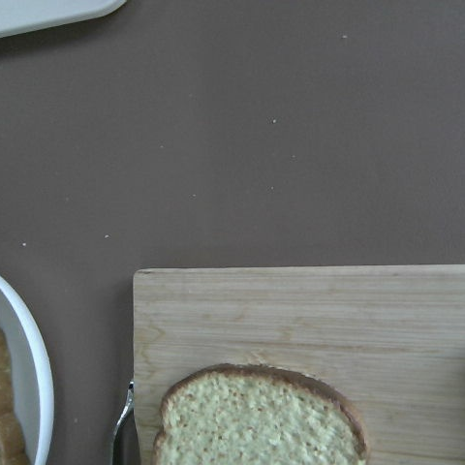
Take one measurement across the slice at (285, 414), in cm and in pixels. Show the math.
True size ~ 9.5 cm
Endpoints: (162, 414), (357, 414)
Apparent size = 357 - 162 = 195 px
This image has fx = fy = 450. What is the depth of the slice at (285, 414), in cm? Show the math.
Distance = focal length * true size / apparent size = 450 * 9.5 / 195 = 21.9 cm
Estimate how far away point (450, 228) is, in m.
0.224
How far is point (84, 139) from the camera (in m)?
0.293
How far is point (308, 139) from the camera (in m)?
0.249
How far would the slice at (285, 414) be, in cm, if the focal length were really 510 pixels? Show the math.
Distance = focal length * true size / apparent size = 510 * 9.5 / 195 = 24.8 cm
